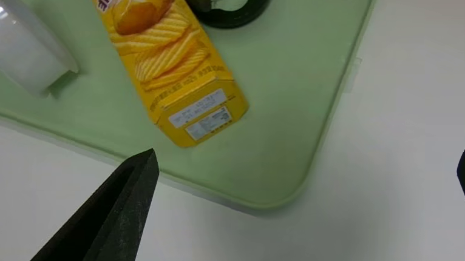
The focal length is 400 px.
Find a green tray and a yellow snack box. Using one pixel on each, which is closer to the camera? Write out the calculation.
Green tray: pixel (286, 54), depth ≈ 31.3 cm
Yellow snack box: pixel (189, 93), depth ≈ 24.7 cm
Comparison: 24.7 < 31.3
Closer: yellow snack box
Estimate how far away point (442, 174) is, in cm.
26.8
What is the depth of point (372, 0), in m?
0.312
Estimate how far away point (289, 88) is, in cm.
30.4
